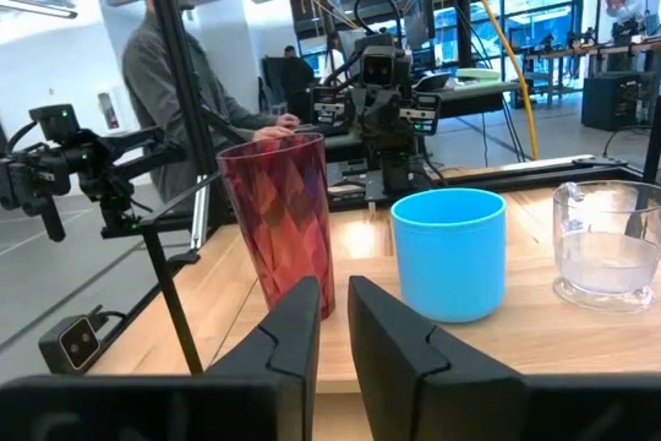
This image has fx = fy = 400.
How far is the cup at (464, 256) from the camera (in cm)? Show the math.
Physical size ~ 8.0 cm
Edges: (397, 256), (504, 256)
Size in the image = 504 - 397 = 107 px
Depth = focal length * physical size / size in the image = 400 * 8.0 / 107 = 29.9 cm
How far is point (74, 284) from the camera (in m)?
2.713
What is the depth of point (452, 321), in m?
0.311
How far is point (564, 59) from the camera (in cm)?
432.9
